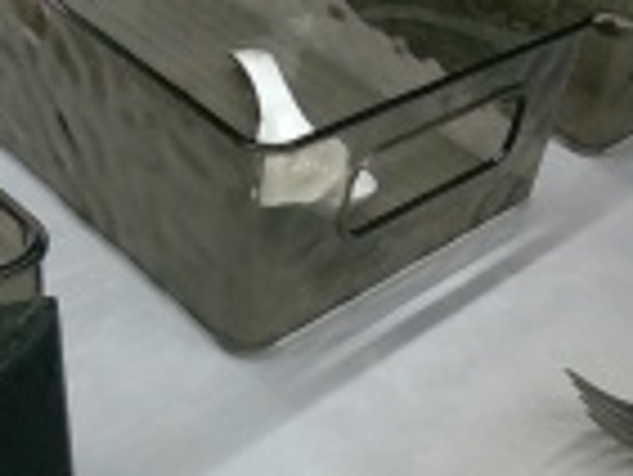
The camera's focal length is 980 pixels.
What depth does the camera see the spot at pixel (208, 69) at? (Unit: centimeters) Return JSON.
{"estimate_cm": 42.2}
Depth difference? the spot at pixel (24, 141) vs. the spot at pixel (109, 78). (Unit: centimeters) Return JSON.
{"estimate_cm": 6.1}
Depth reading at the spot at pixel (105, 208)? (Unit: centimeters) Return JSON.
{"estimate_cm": 32.0}
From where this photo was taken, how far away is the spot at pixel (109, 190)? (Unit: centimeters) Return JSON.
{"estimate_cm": 31.1}
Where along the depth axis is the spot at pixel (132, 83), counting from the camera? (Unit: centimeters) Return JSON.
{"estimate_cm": 27.7}
